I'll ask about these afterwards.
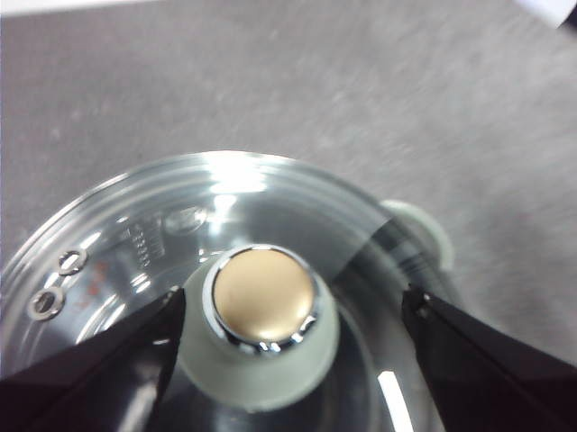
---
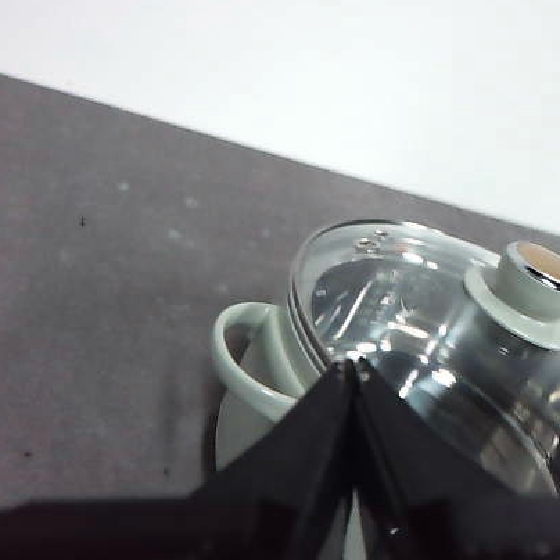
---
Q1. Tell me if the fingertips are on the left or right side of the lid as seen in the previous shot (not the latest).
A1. right

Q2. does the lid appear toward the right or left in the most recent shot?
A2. right

